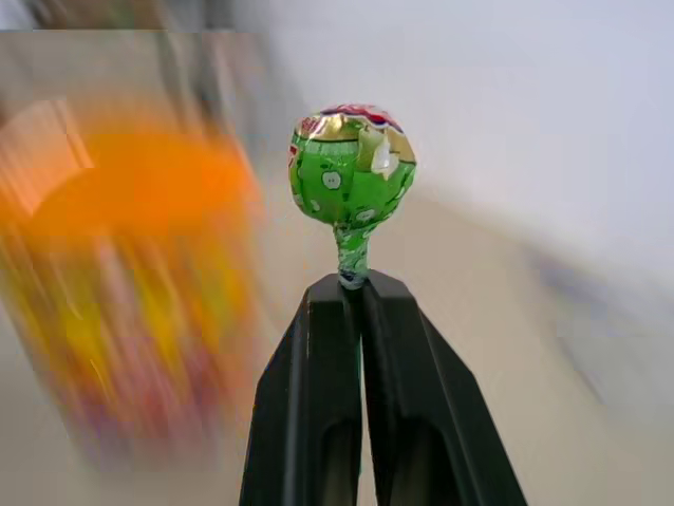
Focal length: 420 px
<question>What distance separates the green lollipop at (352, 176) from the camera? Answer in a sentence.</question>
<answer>The distance between the camera and the green lollipop at (352, 176) comes out to 3.0 in.</answer>
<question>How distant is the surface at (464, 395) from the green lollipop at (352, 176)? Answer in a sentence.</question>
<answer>Taking depth into account, the green lollipop at (352, 176) and the surface at (464, 395) are 1.6 in apart.</answer>
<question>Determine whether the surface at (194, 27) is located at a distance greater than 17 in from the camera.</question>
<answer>Yes.</answer>
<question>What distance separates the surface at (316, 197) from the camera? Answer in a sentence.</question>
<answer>The range from the camera to the surface at (316, 197) is 3.1 in.</answer>
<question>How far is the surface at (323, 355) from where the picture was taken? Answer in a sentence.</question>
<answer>The photo places the surface at (323, 355) at a depth of 2.6 in.</answer>
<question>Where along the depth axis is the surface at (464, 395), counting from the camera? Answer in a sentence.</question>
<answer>Along the camera's viewing axis, the surface at (464, 395) is 2.5 in out.</answer>
